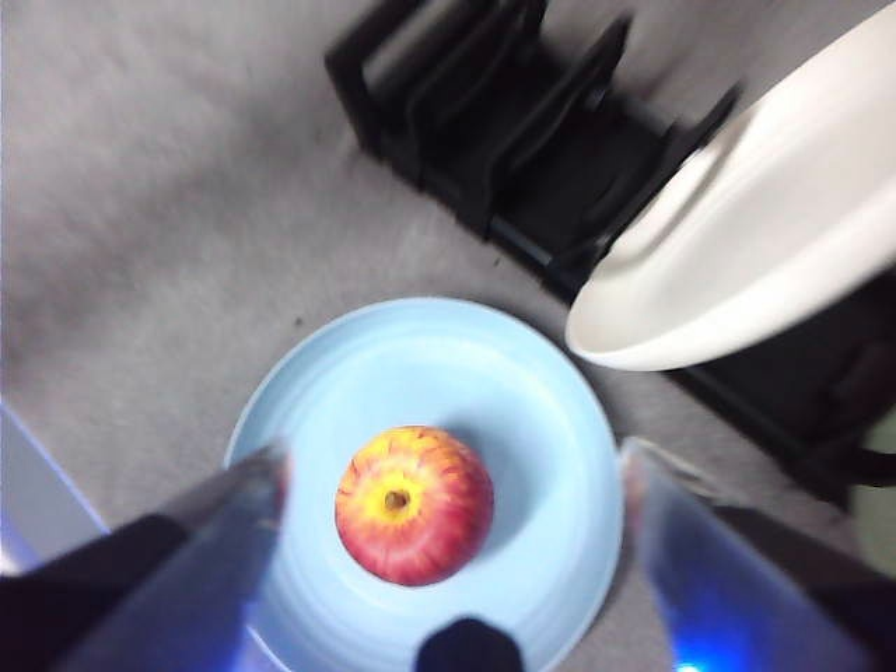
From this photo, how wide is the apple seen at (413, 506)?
6.6cm
